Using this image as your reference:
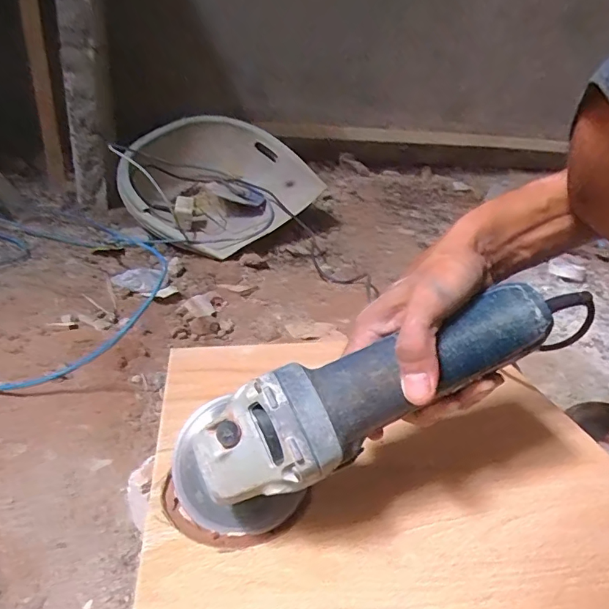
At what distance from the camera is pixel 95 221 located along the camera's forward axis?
3.926ft

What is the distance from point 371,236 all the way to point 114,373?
810mm

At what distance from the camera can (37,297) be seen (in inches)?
30.87

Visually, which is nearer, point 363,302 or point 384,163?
point 363,302

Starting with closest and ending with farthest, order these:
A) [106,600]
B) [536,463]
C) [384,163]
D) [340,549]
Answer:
[340,549]
[106,600]
[536,463]
[384,163]

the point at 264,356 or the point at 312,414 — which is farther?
the point at 264,356

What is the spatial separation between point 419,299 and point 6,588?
384mm

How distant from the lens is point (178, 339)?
76.9 centimetres

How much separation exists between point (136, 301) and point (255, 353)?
1.149ft

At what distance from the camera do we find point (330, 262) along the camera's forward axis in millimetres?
1106

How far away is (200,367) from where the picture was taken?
0.534m

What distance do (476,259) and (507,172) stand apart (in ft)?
6.457

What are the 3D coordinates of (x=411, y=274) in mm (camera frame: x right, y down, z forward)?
(75, -21, 339)

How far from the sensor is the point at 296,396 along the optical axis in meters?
0.288

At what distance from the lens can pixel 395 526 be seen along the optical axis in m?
0.346

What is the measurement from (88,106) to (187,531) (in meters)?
1.261

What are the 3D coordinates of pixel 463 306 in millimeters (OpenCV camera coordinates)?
(106, 1, 322)

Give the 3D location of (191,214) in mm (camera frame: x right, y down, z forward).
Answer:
(-265, -211, 1131)

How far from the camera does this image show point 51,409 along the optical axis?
21.49 inches

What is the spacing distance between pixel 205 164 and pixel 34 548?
41.30 inches

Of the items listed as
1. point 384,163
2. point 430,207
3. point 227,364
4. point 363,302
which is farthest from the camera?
point 384,163

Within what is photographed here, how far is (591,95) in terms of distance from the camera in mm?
297
